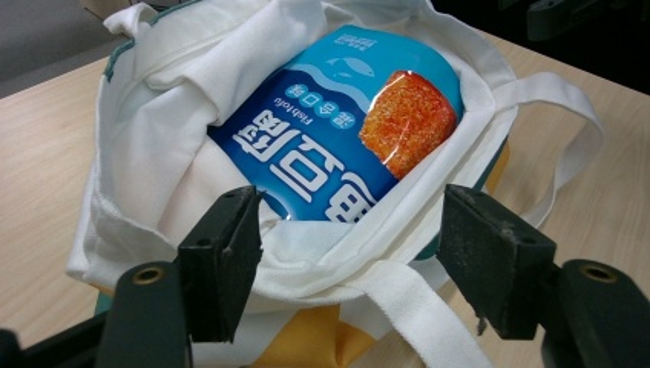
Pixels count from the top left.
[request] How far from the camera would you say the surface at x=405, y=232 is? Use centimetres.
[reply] 17 centimetres
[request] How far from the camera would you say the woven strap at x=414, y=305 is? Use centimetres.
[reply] 13 centimetres
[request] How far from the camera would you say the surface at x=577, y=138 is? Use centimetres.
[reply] 28 centimetres
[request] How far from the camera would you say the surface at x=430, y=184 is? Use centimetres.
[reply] 18 centimetres
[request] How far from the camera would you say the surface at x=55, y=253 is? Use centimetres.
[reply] 25 centimetres
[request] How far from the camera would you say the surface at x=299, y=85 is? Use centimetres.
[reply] 26 centimetres
